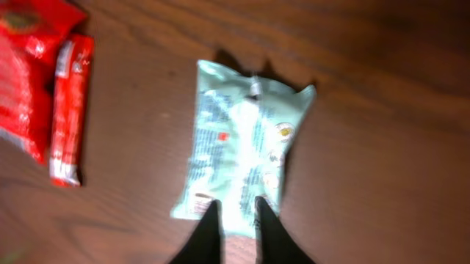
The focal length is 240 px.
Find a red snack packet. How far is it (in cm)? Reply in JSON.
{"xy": [74, 61], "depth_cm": 21.1}
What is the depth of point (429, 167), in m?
0.157
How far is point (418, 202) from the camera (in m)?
0.163
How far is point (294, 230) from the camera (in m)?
0.193
